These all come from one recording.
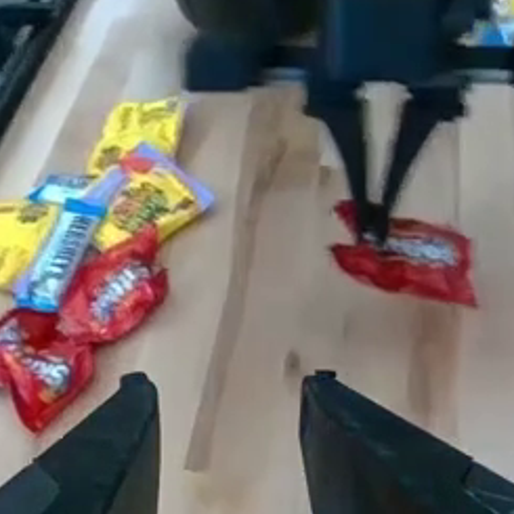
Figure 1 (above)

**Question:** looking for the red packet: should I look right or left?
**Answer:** left

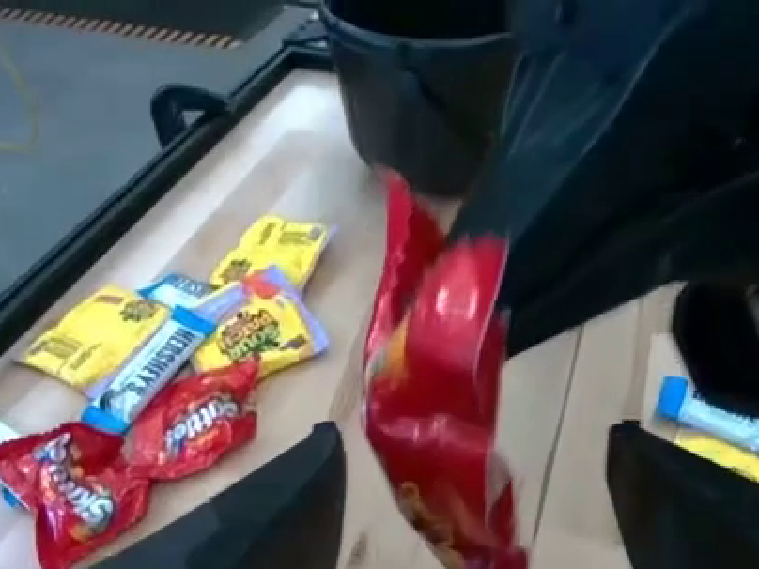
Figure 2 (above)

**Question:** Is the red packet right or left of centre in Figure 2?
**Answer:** left

